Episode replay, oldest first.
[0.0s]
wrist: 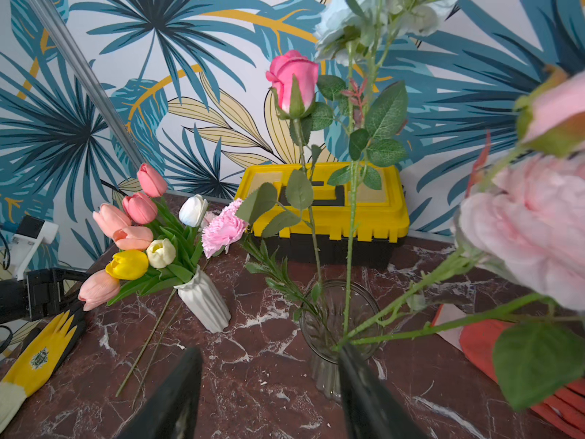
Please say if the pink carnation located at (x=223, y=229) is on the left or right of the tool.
left
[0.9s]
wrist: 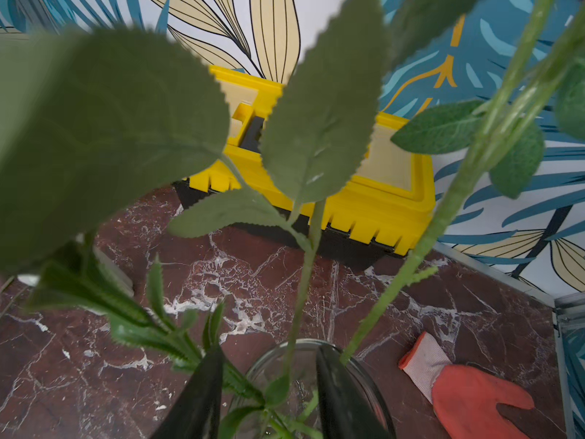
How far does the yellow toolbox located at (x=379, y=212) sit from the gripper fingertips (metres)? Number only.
0.228
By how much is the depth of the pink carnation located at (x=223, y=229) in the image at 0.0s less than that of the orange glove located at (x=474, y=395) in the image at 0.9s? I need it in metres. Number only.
0.094
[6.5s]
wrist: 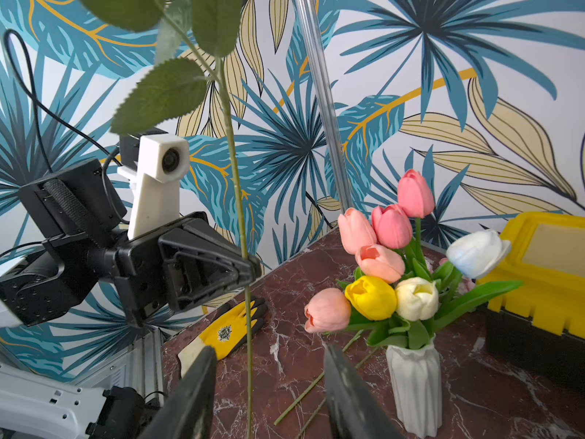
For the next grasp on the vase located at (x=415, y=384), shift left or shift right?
right
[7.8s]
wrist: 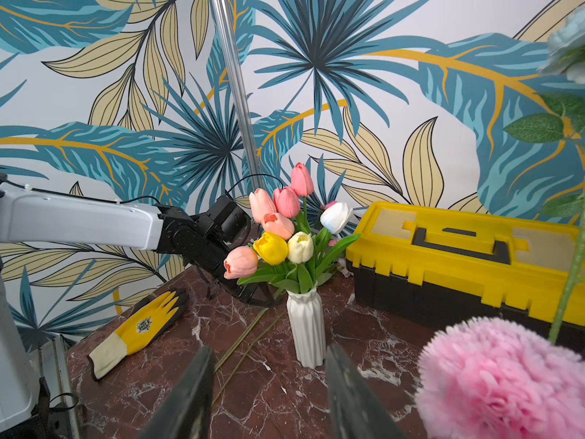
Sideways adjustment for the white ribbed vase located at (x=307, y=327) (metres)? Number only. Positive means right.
+0.063
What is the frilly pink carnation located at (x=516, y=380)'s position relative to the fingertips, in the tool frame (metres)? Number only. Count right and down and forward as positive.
+0.111, +0.023, +0.007
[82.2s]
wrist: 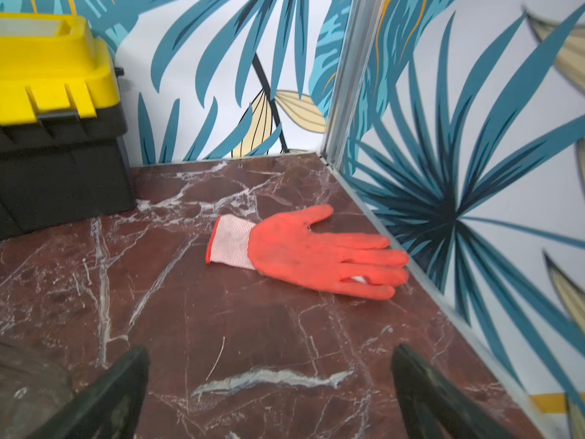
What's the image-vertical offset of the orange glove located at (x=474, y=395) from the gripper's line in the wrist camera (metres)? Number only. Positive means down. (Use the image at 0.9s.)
+0.269
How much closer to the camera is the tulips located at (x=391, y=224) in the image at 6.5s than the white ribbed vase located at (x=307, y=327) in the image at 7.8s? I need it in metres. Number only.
0.170
